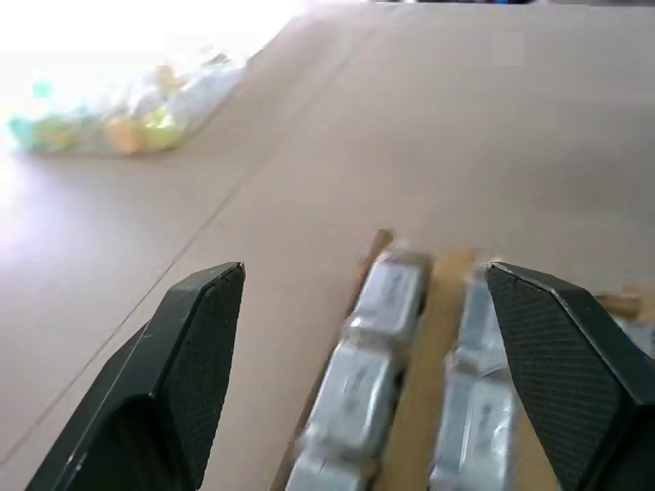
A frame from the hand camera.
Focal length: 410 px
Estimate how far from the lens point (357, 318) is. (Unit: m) 0.193 m, roughly.
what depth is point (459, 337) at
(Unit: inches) 6.8 in, roughly.
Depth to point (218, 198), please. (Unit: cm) About 33.4 cm.
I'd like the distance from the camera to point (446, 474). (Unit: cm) It's roughly 14.0 cm from the lens.
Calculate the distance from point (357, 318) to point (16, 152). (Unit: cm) Just about 46.4 cm.
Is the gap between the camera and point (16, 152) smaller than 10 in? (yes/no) No
